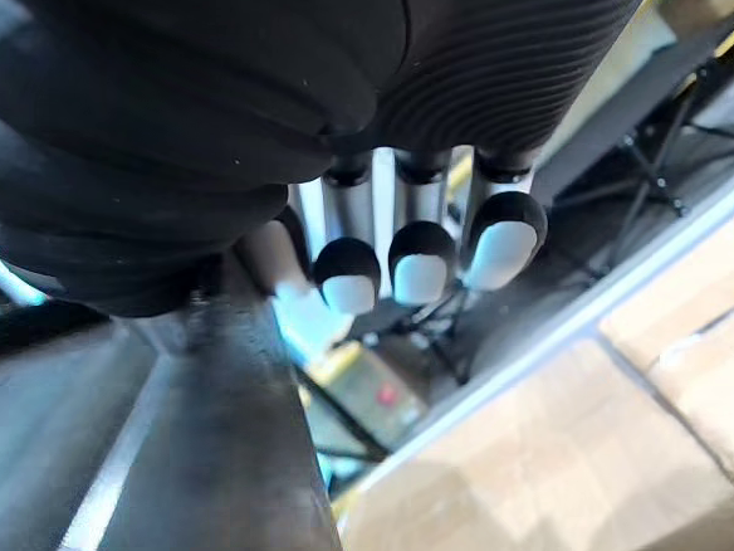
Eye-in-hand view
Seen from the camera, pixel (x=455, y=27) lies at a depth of 6.1 centimeters.
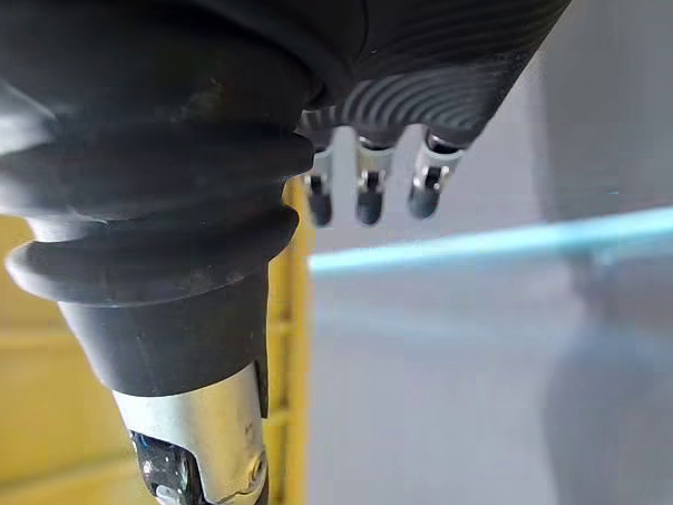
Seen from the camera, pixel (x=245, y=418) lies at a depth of 7.6 centimeters.
